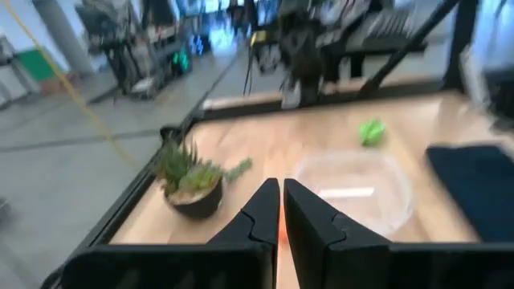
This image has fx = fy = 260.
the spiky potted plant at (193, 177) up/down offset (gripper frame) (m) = down 0.139
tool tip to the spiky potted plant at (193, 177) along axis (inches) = 11.4
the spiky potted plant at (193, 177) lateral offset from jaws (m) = left 0.119
